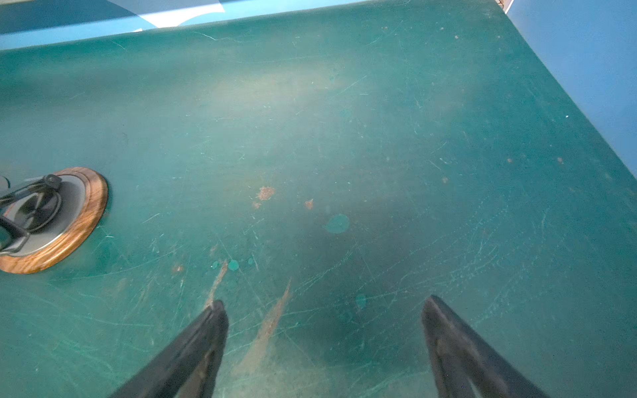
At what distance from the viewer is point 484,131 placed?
0.677 ft

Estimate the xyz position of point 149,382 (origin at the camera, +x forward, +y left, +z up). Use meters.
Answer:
(0.059, 0.045, -0.049)

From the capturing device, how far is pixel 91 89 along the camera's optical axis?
290 mm

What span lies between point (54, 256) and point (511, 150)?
0.39 meters

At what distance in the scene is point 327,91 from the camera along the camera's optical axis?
249 millimetres

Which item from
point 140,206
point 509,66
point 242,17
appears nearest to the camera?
point 140,206

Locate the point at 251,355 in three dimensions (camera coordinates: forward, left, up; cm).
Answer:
(14.4, 4.4, -10.4)

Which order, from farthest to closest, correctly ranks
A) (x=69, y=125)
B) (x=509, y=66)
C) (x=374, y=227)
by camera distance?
(x=69, y=125), (x=509, y=66), (x=374, y=227)

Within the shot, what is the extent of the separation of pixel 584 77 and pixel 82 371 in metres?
0.48

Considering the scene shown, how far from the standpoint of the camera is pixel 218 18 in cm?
34.7

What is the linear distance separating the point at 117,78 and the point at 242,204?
271 millimetres

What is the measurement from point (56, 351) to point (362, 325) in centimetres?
21.3

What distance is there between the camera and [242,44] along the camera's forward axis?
0.31m

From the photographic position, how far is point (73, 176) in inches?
8.38

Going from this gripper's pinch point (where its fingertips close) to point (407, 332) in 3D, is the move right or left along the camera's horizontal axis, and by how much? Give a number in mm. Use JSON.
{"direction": "right", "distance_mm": 57}

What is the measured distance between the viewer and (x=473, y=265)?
6.18 inches

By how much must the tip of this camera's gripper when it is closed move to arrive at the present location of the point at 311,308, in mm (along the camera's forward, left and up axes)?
(59, 5, -31)

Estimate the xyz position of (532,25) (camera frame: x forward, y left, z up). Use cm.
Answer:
(29.4, -28.0, 19.4)

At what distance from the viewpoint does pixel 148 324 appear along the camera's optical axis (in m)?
0.16

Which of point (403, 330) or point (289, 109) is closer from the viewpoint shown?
point (403, 330)

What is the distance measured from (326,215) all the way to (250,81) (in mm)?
185

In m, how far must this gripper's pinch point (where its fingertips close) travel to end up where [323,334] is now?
0.07

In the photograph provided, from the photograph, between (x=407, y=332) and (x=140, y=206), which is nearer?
(x=407, y=332)

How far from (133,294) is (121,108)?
0.21m

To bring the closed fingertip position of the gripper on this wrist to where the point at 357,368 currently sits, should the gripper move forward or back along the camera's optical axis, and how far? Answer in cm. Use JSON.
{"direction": "forward", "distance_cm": 4.2}

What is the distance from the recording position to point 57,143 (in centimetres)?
25.0
